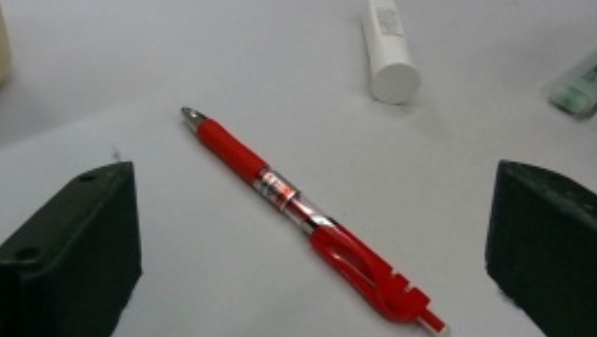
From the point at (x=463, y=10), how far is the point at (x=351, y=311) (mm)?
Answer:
292
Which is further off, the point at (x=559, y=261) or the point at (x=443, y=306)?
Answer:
point at (x=443, y=306)
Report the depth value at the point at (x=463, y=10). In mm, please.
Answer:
387
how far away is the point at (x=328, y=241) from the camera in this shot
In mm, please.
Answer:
194
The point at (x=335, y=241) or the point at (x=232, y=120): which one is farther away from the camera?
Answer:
point at (x=232, y=120)
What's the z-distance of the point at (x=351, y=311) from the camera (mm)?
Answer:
183
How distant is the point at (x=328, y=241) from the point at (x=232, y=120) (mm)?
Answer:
85
